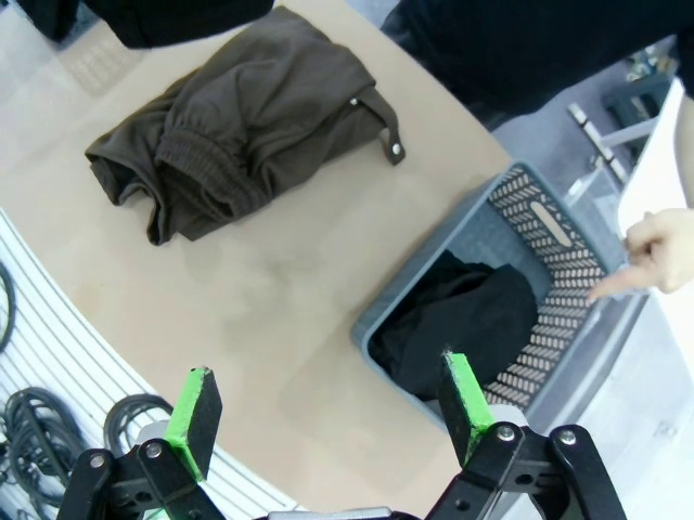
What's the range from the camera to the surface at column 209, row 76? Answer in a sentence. The surface at column 209, row 76 has a depth from the camera of 0.438m.
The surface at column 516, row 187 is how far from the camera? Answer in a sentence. From where the picture was taken, the surface at column 516, row 187 is about 0.476m away.
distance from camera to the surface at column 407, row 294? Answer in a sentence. The distance from the camera to the surface at column 407, row 294 is 0.418m.
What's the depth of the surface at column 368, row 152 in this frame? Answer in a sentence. Along the camera's viewing axis, the surface at column 368, row 152 is 0.521m out.
